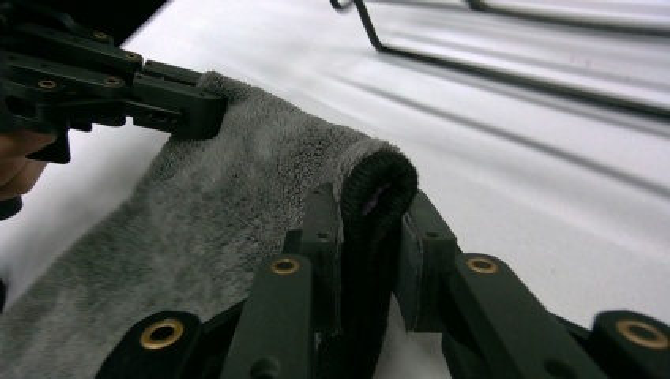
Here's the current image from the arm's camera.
Estimate the camera's range to the point at column 629, row 179. Use m.
=> Maybe 0.11 m.
What's the depth of the point at column 446, row 237 in this frame (m)?
=> The point at column 446, row 237 sits about 0.07 m away.
Distance from the point at column 446, row 237 to the point at column 62, row 92 (m)?
=> Roughly 0.15 m.
